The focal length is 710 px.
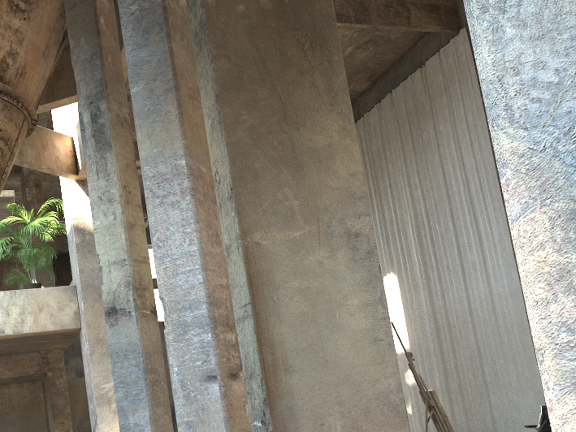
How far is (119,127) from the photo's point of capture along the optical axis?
616cm

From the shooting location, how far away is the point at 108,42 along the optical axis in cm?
636

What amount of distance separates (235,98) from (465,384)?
40.1ft

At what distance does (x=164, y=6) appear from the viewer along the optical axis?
14.5 feet

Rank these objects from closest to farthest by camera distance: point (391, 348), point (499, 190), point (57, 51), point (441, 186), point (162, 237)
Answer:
point (162, 237) → point (391, 348) → point (57, 51) → point (499, 190) → point (441, 186)

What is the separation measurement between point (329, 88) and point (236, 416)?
2802 mm

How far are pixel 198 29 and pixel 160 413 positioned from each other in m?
2.98

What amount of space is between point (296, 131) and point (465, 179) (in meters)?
10.9

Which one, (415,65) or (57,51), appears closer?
(57,51)

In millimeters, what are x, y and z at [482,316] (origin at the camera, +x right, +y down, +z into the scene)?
(4147, 2137, 15215)

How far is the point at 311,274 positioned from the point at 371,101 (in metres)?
14.8

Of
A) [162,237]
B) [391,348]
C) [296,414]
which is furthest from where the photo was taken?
[391,348]

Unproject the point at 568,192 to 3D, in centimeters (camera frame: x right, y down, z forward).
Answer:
(57, -5, 150)

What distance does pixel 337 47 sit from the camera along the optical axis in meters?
5.83

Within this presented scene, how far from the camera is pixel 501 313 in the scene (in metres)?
14.7

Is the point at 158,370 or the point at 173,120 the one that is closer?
the point at 173,120

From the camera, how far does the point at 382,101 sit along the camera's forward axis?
18625 millimetres

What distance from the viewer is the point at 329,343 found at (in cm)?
504

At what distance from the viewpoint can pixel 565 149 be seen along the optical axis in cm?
152

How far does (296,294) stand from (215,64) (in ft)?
5.79

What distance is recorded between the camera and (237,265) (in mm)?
5061

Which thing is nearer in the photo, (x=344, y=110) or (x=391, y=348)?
(x=391, y=348)

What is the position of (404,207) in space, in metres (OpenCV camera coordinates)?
(2.84, -0.19, 17.85)
